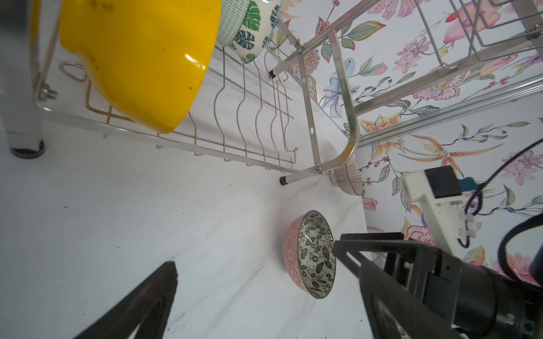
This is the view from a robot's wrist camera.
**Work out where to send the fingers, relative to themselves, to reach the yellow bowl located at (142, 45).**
Move the gripper 6.1 cm left, 9.5 cm up and 4.9 cm forward.

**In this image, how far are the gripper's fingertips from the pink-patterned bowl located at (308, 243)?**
About 28.0 cm from the pink-patterned bowl located at (308, 243).

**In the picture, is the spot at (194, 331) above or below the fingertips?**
In the picture, the spot at (194, 331) is below the fingertips.

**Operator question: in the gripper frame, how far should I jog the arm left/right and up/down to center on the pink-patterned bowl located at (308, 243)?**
To line the gripper up with the pink-patterned bowl located at (308, 243) in its own frame, it should move 7.6 cm right and 18.9 cm down.

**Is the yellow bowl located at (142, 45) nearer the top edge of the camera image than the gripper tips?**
Yes.

